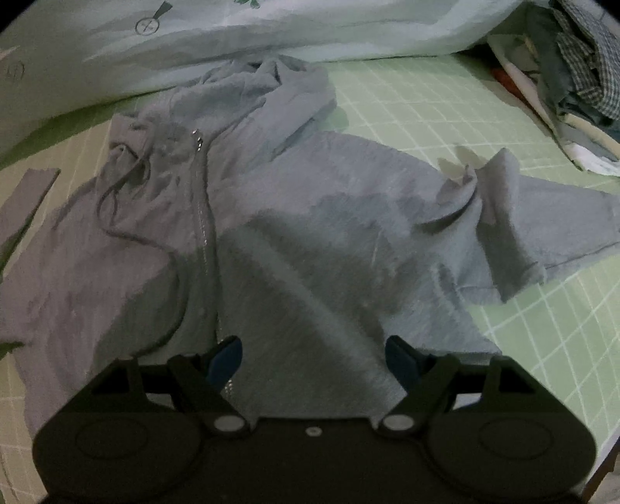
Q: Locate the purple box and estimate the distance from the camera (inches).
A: No purple box visible
Q: Point to the hoodie, then give the depth in inches.
A: (310, 216), 7.9 inches
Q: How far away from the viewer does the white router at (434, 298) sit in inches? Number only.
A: No white router in view
